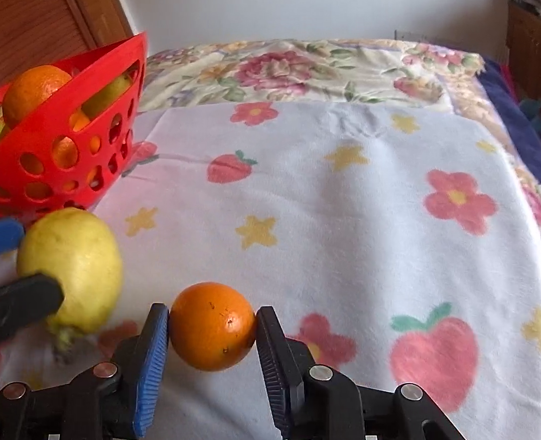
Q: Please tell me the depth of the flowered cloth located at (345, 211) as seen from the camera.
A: 0.176m.
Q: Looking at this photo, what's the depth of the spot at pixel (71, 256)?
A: 0.112m.
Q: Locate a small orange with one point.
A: (212, 326)
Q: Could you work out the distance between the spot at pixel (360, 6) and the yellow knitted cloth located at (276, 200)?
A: Not in view.
